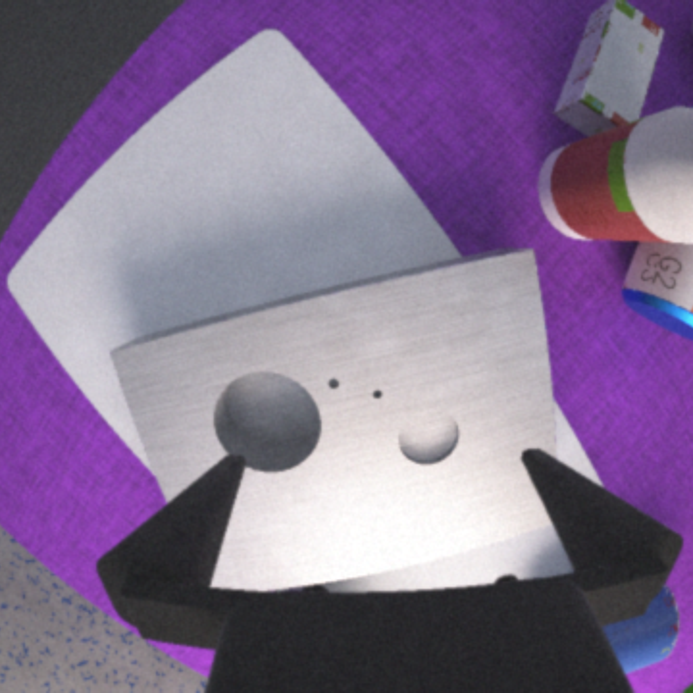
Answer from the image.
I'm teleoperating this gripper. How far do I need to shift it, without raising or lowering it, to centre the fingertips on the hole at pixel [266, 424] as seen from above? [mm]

50

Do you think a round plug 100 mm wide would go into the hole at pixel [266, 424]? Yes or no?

No.

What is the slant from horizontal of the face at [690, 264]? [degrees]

44

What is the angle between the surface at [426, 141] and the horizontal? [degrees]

0

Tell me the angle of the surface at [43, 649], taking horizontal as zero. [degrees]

90

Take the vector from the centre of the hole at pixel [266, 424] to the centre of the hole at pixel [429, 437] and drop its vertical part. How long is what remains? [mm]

76

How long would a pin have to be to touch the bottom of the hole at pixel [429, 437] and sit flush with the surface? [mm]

5

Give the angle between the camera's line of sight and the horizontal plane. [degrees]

77

